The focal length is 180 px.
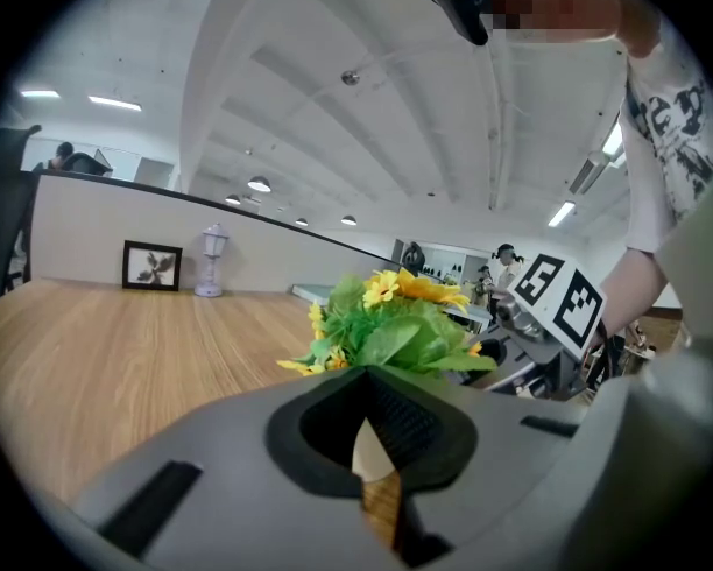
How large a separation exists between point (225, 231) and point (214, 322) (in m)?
0.292

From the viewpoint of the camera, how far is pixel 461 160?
9.303 ft

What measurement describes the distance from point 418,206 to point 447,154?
7.483 ft

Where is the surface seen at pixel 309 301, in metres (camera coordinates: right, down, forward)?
(-0.164, 0.055, 0.598)

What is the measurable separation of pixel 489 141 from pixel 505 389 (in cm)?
370.0

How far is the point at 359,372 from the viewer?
3.96 inches

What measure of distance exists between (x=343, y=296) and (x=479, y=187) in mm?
5137

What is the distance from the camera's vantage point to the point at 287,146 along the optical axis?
3.305 metres

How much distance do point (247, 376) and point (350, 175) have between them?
5.385 m

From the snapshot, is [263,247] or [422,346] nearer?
[422,346]

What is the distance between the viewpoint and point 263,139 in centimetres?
302.6

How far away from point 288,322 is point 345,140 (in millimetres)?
4254

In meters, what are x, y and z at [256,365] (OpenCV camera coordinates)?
(-0.134, 0.107, 0.208)

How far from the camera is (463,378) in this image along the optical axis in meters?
0.152

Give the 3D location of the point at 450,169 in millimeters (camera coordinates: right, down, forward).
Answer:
(2142, -2671, 3275)

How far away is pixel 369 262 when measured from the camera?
105.7cm

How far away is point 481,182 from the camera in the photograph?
127.61 inches

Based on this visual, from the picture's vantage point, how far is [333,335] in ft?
0.435

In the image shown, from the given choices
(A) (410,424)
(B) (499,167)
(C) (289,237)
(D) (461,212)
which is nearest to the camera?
(A) (410,424)

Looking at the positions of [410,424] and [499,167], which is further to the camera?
[499,167]

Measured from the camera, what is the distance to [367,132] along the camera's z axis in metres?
2.843

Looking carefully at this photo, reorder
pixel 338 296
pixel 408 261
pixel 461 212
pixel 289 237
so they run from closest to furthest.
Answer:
pixel 338 296 < pixel 289 237 < pixel 408 261 < pixel 461 212

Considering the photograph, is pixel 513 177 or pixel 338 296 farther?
pixel 513 177
